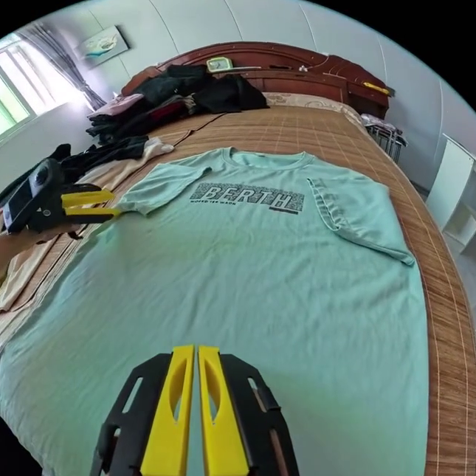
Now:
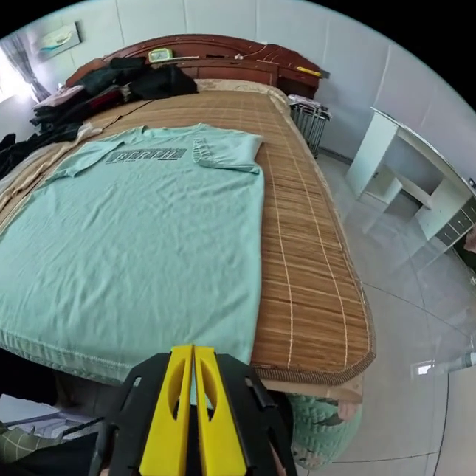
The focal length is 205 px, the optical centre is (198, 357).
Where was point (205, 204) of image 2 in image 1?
[362, 329]
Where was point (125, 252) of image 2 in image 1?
hidden
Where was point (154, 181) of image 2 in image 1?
[278, 257]
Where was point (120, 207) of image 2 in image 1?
[234, 304]
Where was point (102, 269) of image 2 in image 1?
hidden
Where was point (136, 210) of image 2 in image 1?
[263, 322]
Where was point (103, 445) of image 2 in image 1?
on the gripper
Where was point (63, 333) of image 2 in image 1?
out of view
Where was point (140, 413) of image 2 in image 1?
on the gripper
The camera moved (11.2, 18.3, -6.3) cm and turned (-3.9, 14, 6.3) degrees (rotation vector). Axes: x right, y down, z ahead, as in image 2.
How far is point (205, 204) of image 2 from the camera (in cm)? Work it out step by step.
Same point in image 1: (362, 329)
Lens distortion: too large to triangulate
Estimated depth ~ 27.4 cm
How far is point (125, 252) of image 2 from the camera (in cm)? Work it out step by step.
Same point in image 1: hidden, so can't triangulate
Estimated depth ~ 23.5 cm
